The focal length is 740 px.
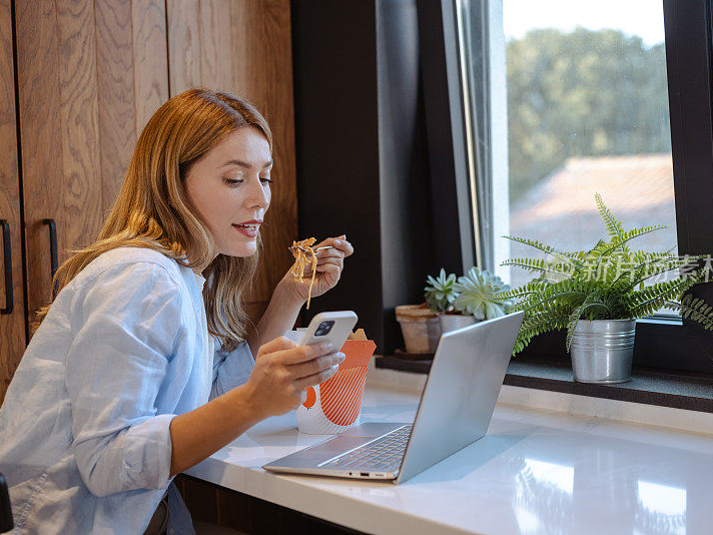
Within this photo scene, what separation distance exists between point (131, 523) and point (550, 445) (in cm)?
69

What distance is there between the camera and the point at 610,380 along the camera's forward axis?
1.50 metres

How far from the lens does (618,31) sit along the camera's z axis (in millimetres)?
1702

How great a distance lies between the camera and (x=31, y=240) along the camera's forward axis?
1.60 metres

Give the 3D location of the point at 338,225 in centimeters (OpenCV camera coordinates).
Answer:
(-5, -11, 205)

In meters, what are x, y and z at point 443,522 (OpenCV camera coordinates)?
(0.11, 0.31, 0.90)

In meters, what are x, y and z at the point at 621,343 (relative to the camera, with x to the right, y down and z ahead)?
(0.53, 0.15, 1.49)

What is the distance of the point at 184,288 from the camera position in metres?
1.20

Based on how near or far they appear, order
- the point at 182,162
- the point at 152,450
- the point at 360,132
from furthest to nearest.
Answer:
the point at 360,132, the point at 182,162, the point at 152,450

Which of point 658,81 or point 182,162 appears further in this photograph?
point 658,81

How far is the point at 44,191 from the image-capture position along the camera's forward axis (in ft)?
5.31

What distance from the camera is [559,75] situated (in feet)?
6.01

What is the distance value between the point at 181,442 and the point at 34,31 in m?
1.01

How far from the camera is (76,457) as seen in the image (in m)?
1.09

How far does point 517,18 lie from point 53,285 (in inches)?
50.7

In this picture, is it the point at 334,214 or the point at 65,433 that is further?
the point at 334,214

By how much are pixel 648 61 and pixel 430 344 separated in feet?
2.72

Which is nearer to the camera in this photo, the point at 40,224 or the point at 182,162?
the point at 182,162

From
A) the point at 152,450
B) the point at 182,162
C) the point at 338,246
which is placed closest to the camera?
the point at 152,450

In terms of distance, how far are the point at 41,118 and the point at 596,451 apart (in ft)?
4.26

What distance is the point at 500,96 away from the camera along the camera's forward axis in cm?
197

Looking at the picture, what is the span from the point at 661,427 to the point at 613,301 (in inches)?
10.4

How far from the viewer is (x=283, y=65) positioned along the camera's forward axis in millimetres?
2085
